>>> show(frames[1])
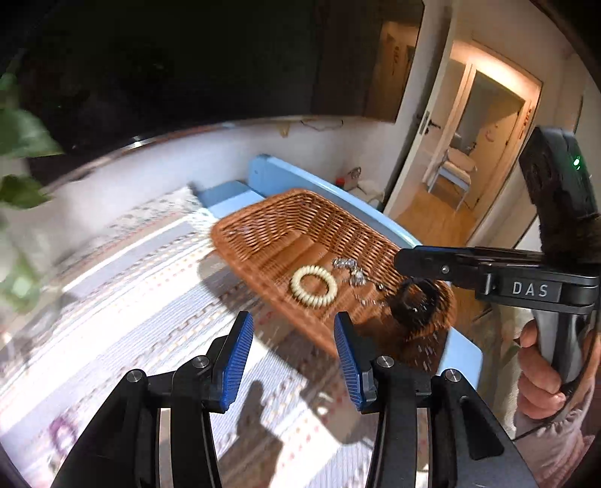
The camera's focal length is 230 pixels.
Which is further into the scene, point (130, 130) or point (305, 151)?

Point (305, 151)

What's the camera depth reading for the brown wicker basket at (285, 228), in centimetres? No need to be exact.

About 36 cm

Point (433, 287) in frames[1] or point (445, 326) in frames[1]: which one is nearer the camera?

Point (445, 326) in frames[1]

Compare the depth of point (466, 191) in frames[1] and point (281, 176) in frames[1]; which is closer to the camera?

Point (281, 176) in frames[1]

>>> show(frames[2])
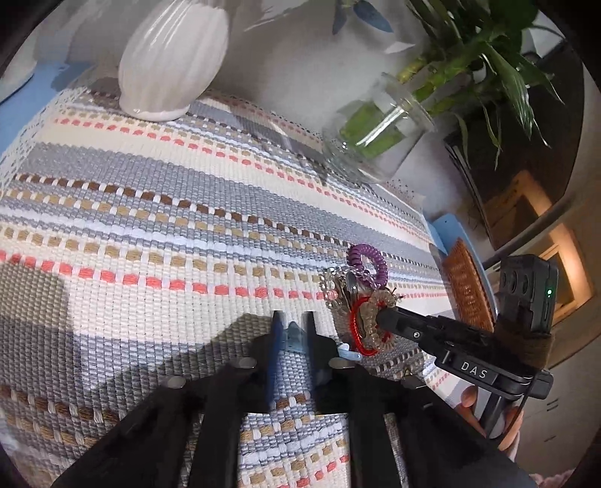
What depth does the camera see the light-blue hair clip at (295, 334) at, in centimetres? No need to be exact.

About 14 cm

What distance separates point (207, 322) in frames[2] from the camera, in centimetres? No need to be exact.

About 11 cm

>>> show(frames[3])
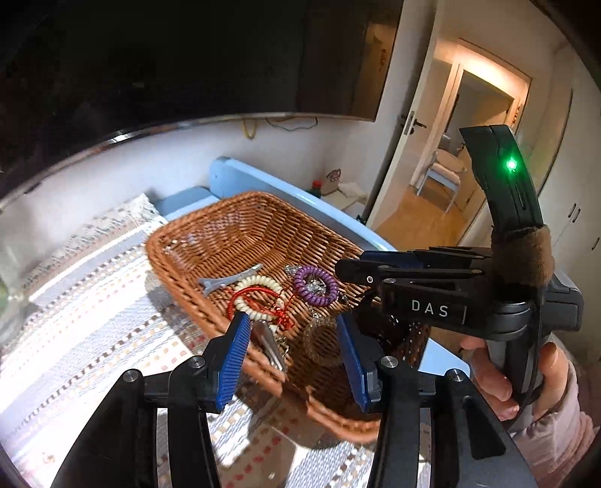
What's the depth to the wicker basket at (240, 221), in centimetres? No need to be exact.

About 32 cm

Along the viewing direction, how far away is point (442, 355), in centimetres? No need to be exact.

About 25 cm

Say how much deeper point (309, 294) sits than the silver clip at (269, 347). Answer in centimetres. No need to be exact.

About 5 cm

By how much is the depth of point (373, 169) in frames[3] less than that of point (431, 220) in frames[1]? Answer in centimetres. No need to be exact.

83 cm

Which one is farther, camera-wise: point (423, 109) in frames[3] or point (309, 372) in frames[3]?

Point (423, 109) in frames[3]

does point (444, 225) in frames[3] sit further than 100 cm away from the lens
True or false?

True

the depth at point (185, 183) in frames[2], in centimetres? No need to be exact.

About 14 cm

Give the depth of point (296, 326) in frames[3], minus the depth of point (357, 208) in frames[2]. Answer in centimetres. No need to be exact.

-6 cm

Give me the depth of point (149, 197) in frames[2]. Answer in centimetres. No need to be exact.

About 12 cm

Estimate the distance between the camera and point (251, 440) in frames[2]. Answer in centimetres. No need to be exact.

About 9 cm

